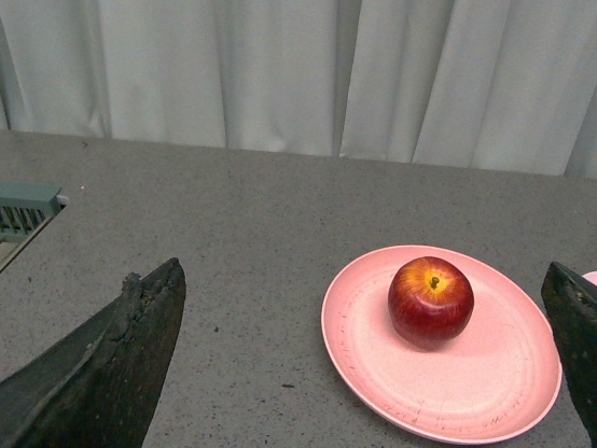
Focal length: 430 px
Gripper needs to line up with the glossy dark-red apple. Right or left?
=> right
Is the salmon-pink plate at pixel (483, 389) left or right of the fingertips from this viewpoint?
=> right
Compared with the salmon-pink plate at pixel (483, 389), is the glossy dark-red apple down or up in the picture?
=> up
